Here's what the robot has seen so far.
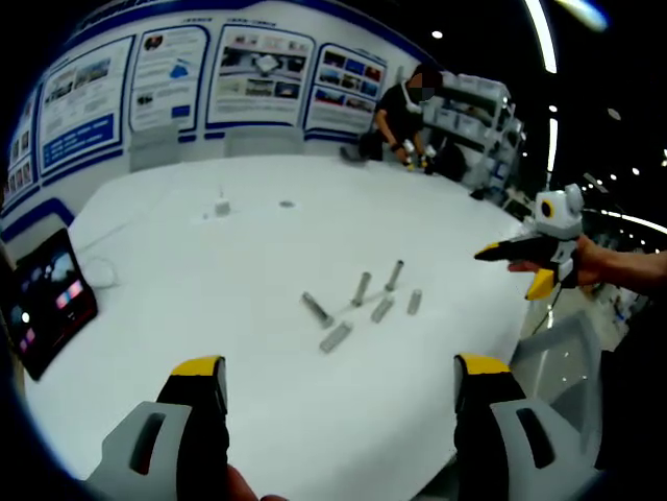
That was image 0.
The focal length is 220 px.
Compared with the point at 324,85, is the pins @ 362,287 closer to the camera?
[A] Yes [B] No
A
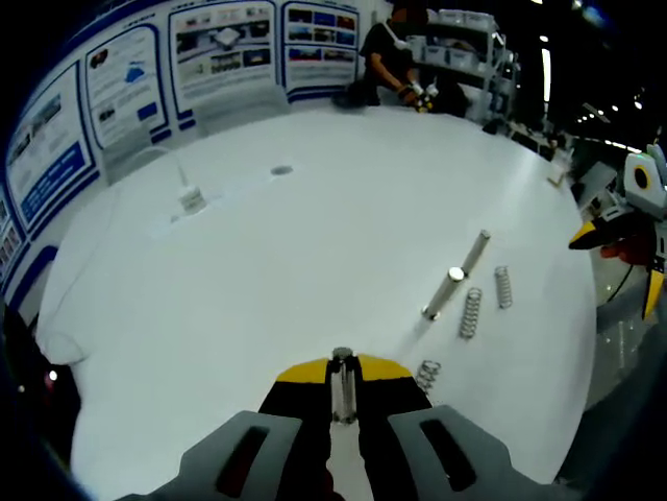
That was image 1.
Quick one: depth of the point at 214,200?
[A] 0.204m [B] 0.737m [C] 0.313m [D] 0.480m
C
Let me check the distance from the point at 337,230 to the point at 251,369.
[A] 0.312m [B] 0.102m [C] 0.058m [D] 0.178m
D
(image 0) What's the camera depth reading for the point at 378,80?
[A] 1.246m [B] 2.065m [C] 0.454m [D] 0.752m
B
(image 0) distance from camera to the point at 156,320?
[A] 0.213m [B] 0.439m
A
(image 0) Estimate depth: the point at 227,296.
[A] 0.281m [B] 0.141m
A
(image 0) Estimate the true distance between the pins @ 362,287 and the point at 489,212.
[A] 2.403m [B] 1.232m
B
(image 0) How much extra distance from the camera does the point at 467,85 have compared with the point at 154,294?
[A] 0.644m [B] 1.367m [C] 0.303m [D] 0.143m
B
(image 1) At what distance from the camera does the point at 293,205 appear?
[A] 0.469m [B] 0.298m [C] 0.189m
B
